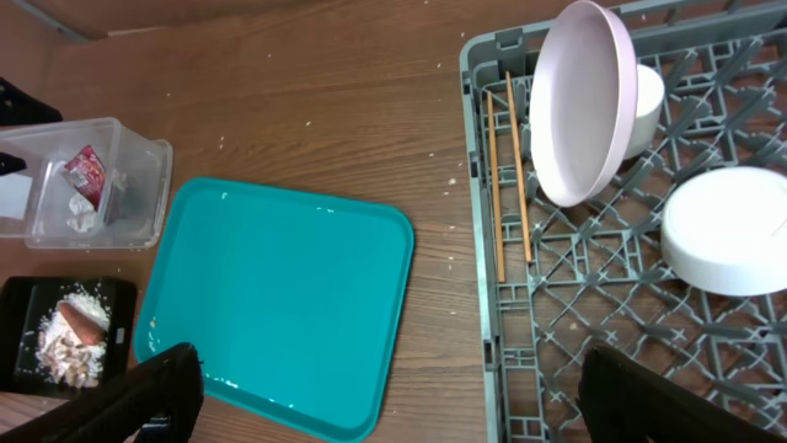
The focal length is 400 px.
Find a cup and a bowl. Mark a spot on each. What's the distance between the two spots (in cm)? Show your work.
Cup: at (646, 112), depth ≈ 35.7 cm
Bowl: at (732, 228), depth ≈ 33.1 cm
Difference in the image plane ≈ 11.8 cm
Depth difference = 35.7 − 33.1 = 2.6 cm
Straight-line distance = √(difference in the image plane² + depth difference²) = √(11.8² + 2.6²) = 12.1 cm
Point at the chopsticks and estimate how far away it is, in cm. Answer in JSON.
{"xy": [519, 174], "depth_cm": 47.6}
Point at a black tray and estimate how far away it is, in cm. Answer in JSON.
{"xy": [25, 309], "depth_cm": 71.8}
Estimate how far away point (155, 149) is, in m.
0.666
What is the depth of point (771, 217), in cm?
32.0
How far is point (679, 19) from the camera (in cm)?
40.8
